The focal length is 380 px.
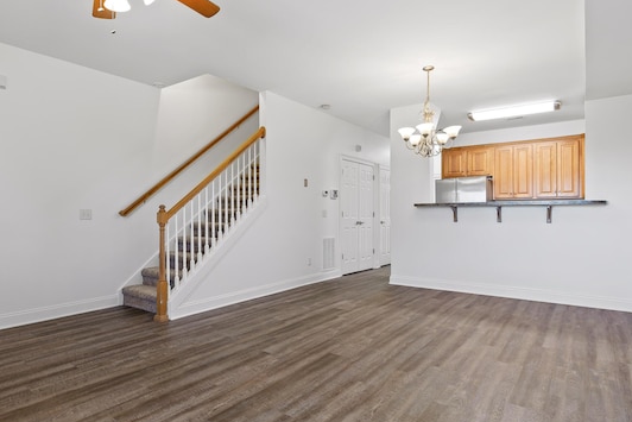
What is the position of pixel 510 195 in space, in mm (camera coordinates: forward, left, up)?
(6916, -3505, 277)

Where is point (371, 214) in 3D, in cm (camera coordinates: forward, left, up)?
(737, -107, -7)

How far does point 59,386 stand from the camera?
2.30 m

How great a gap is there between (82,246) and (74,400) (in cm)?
233

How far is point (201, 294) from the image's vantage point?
4136 millimetres

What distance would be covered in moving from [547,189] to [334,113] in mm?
3903

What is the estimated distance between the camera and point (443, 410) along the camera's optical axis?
6.83 ft

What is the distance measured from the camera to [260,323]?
12.0 feet

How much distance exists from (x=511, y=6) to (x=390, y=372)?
2.89 m

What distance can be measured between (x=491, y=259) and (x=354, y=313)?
2.26 meters

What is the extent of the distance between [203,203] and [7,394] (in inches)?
136

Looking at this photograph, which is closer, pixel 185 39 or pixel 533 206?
pixel 185 39

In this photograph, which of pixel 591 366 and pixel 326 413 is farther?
pixel 591 366

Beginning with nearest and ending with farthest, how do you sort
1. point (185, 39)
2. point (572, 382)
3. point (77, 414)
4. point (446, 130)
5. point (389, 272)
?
point (77, 414) < point (572, 382) < point (185, 39) < point (446, 130) < point (389, 272)

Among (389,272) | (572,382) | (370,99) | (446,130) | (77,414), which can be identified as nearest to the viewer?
(77,414)

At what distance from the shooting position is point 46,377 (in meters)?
2.44

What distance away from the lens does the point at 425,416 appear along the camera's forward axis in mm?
2016

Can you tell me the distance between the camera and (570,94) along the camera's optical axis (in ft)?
16.7

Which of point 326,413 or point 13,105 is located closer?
point 326,413

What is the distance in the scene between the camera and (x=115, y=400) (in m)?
2.14

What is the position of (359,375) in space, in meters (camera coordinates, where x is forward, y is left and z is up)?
(2.52, -0.29, -1.10)

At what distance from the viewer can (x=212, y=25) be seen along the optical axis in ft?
10.6

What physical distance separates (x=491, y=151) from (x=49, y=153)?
6.87 metres
